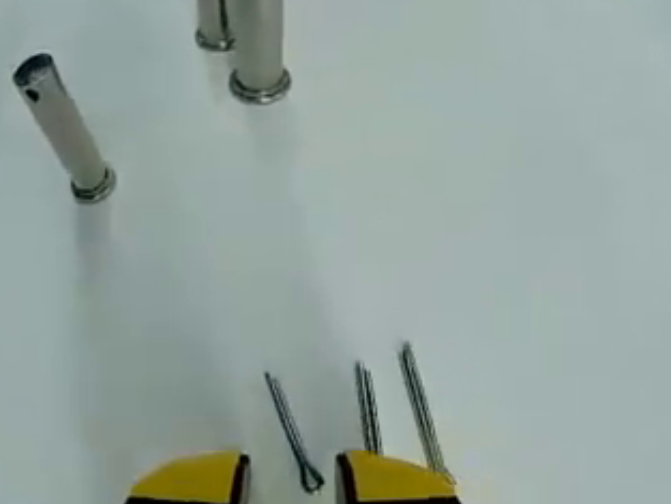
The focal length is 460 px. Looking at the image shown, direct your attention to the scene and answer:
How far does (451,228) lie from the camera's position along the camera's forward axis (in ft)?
0.559

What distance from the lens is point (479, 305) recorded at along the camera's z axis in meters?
0.158

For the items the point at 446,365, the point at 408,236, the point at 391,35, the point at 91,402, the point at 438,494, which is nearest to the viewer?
the point at 438,494

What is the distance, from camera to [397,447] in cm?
13.2

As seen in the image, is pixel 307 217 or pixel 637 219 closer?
pixel 307 217

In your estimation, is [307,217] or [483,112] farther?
[483,112]

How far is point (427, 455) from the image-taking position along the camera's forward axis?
0.132 metres

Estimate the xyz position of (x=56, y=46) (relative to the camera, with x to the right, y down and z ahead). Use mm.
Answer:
(-148, -115, 195)

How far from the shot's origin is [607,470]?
0.442ft

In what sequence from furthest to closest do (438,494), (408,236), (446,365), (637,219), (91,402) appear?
(637,219)
(408,236)
(446,365)
(91,402)
(438,494)

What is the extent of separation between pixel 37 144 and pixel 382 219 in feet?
0.497

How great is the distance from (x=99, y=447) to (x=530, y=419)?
14.3 centimetres

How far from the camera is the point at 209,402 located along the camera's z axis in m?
0.131

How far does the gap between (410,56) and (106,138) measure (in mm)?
151

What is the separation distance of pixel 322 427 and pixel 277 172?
95 mm

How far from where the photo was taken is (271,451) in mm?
127

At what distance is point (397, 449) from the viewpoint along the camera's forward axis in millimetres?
132

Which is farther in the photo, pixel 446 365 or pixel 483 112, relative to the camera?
pixel 483 112

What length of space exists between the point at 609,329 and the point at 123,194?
20.1 cm

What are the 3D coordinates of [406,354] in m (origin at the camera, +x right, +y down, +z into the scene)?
(0.024, 0.033, 0.145)

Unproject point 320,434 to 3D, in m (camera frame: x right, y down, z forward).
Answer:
(-0.003, 0.055, 0.131)

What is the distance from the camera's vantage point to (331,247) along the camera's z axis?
16.0 centimetres

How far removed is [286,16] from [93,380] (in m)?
0.199
